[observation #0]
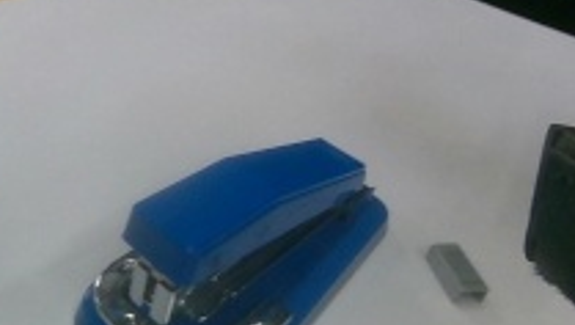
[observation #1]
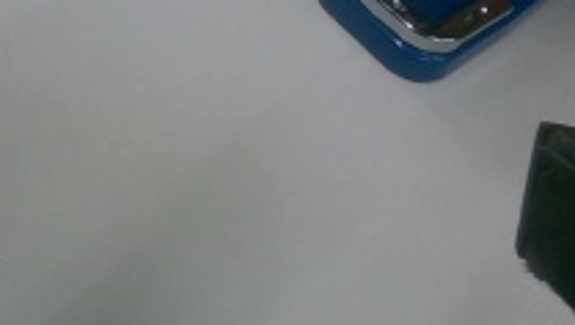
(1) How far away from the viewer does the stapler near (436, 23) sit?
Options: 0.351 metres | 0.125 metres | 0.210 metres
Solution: 0.210 metres
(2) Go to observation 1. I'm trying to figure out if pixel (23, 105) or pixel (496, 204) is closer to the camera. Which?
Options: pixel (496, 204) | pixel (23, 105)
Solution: pixel (23, 105)
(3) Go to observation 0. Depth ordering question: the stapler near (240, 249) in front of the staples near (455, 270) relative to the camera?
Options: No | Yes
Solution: Yes
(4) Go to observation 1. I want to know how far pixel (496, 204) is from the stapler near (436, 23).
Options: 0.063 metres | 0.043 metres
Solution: 0.063 metres
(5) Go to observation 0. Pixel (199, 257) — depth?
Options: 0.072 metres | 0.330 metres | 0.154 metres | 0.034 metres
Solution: 0.154 metres
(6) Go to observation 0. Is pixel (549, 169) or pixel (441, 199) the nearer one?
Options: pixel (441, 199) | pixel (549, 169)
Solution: pixel (549, 169)
